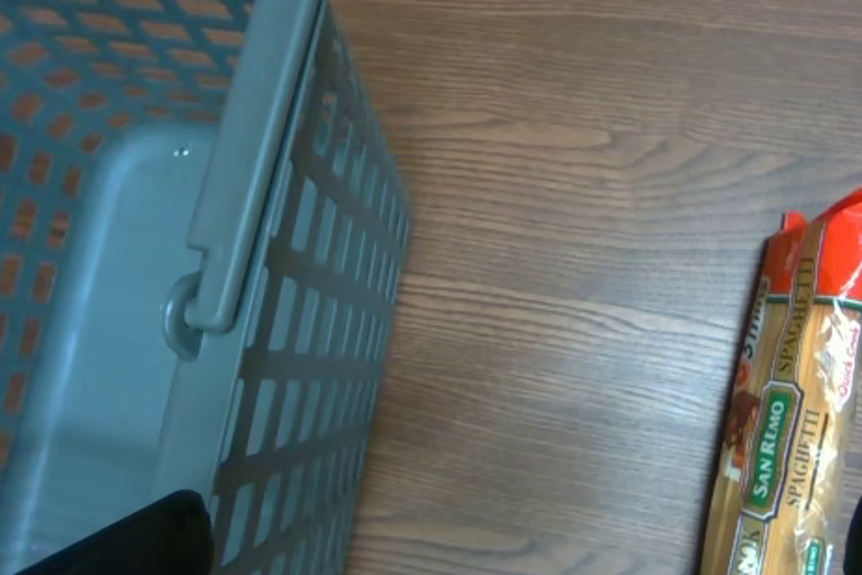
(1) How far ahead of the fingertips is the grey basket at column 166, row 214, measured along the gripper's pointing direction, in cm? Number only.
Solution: 36
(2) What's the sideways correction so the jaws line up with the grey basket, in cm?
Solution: left by 26
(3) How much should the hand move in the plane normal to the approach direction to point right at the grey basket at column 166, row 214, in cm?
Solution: left by 26, then down by 6
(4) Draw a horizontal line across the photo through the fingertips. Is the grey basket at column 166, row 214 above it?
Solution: yes
